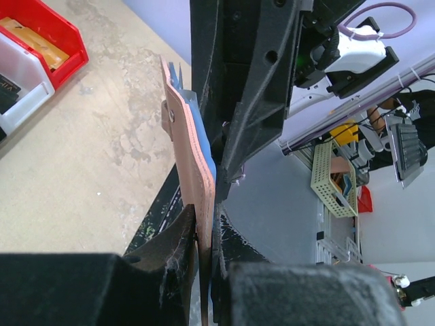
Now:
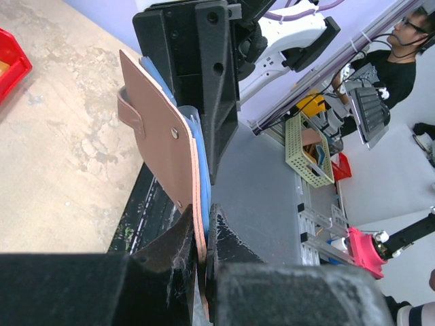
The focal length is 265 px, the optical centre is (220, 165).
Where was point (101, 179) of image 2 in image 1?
[133, 175]
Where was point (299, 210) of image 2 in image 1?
[318, 238]
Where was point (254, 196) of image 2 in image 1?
[275, 216]
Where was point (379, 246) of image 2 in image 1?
[398, 290]
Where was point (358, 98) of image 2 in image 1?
[398, 134]
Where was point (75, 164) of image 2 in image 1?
[111, 156]
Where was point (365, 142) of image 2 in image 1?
[399, 180]
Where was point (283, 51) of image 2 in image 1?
[331, 76]
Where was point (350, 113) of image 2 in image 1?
[386, 148]
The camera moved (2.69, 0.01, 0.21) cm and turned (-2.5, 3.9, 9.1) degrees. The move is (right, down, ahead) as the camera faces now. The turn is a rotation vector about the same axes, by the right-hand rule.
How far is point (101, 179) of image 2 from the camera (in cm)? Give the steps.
In image 1: (133, 175)
Lens distortion: small
Without the rotation = (133, 175) rotated by (2.5, -3.9, -9.1) degrees = (115, 179)
Parallax in x = 115 - 101 = 14 px
Pixels from centre = 115 - 220 = -105 px
Depth = (focal length × move right - pixels from centre × move ahead) / parallax = (265 × 2.69 - (-105) × 0.21) / 14 = (712.85 - (-22.05)) / 14 = 734.9 / 14 = 52.5 cm
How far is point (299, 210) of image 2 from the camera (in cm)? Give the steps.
In image 1: (318, 238)
Lens distortion: small
Without the rotation = (318, 238) rotated by (2.5, -3.9, -9.1) degrees = (306, 210)
Parallax in x = 306 - 299 = 7 px, too small to triangulate
Estimated depth ≈ 92.0 cm
